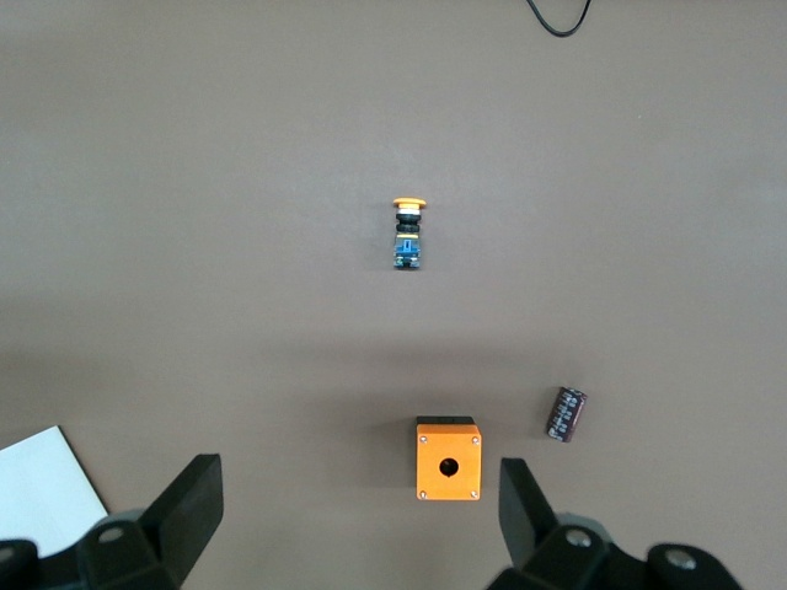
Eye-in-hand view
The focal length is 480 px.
sideways offset of the screw @ (679, 558) from fingertips:
right: 67 mm
